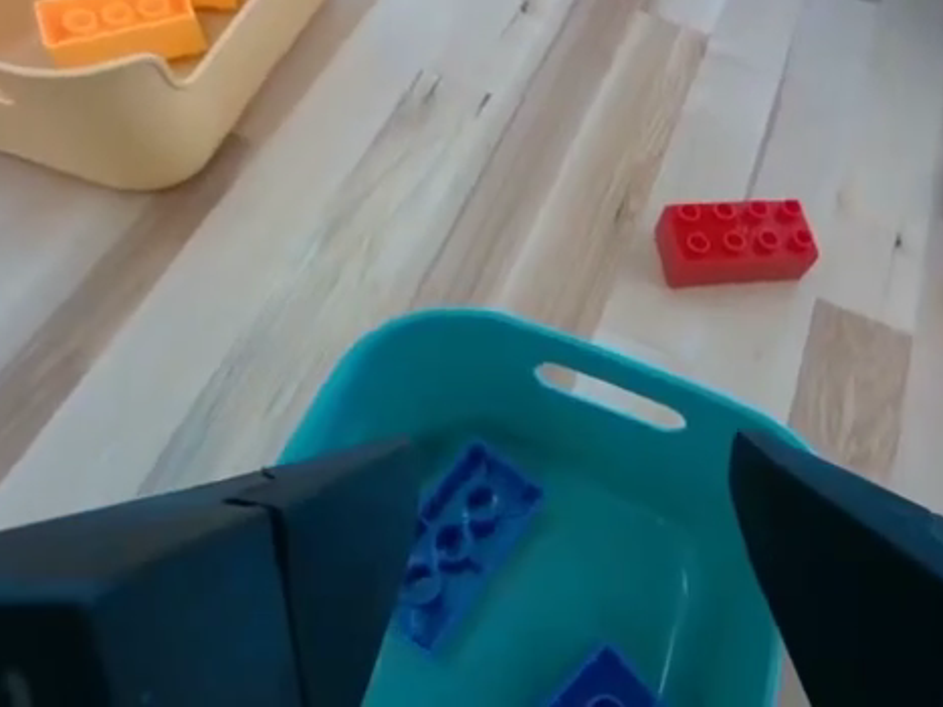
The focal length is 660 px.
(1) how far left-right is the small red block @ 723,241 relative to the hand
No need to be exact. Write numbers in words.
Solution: Right by eight centimetres.
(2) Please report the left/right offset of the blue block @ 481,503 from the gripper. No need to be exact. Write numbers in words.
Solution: Left by two centimetres.
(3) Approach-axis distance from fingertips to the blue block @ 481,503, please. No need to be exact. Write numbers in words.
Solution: Nine centimetres.
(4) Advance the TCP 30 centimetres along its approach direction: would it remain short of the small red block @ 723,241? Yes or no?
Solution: No.
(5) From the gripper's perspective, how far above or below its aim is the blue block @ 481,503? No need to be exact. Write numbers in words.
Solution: Down by seven centimetres.
